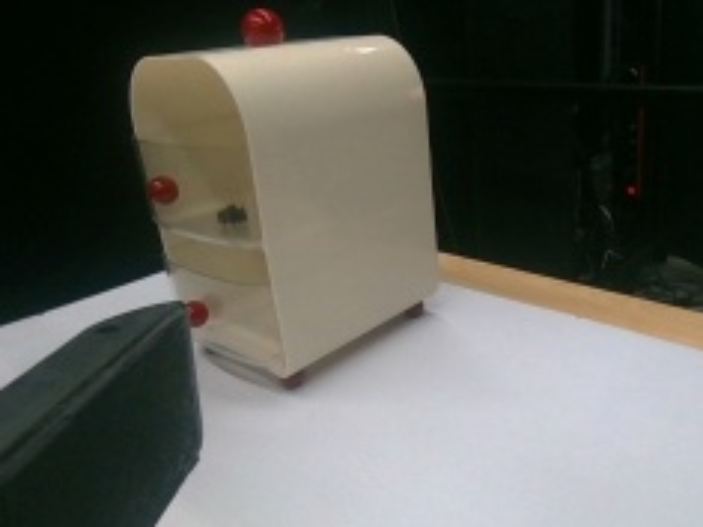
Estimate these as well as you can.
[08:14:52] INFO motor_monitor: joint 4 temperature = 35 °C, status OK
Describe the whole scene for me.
A small cream cabinet with a rounded top, clear drawers and red knobs stands on a white surface with a wooden edge. A dark gripper finger reaches in from the lower left, and a small dark object sits in the upper drawer. The background is mostly black, with a small red light on the right.
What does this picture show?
It shows a small cream cabinet with two clear drawers and red knobs on a white surface, with part of a dark gripper in front of it.
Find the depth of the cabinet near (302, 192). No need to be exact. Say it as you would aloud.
three hundred ninety-nine millimetres
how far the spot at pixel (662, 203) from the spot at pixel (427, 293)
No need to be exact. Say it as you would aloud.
one thousand nine hundred millimetres
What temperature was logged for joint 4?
The logged temperature for joint 4 was 35 °C.
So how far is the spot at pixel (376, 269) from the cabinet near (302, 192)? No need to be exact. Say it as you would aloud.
eighty-nine millimetres
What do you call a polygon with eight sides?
An octagon
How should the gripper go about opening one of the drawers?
Grasp its round red knob and pull gently straight outward, away from the cabinet.
